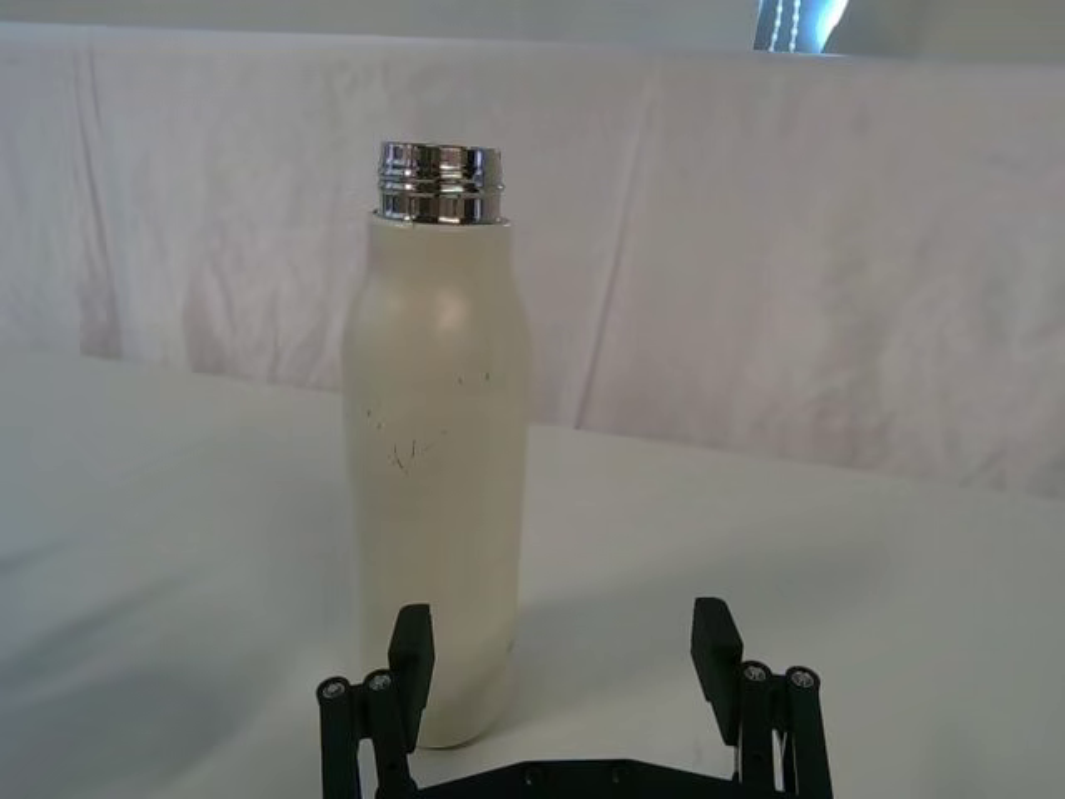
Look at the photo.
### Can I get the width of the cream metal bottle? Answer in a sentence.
A grasp on the cream metal bottle requires a jaw opening of about 6.1 cm.

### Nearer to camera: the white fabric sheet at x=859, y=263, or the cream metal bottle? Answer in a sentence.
Looking at the white fabric sheet at x=859, y=263 and the cream metal bottle, what sits nearer the lens is the cream metal bottle.

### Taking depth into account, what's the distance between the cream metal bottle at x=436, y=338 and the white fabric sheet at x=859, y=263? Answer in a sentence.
The direct distance between the cream metal bottle at x=436, y=338 and the white fabric sheet at x=859, y=263 works out to 45.7 cm.

